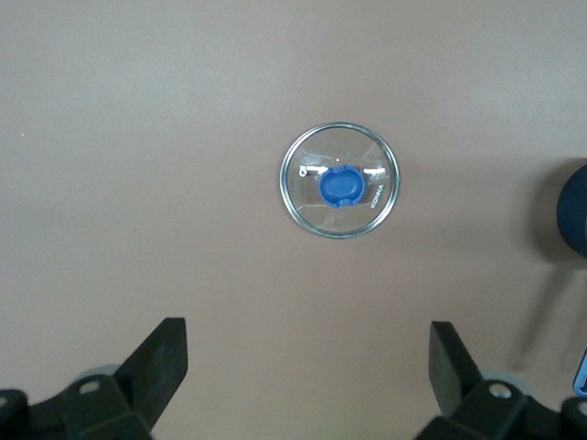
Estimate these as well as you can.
How wide should I open the fingers to get around the blue knob?
a: 1 cm
b: 2 cm
c: 6 cm
d: 3 cm
c
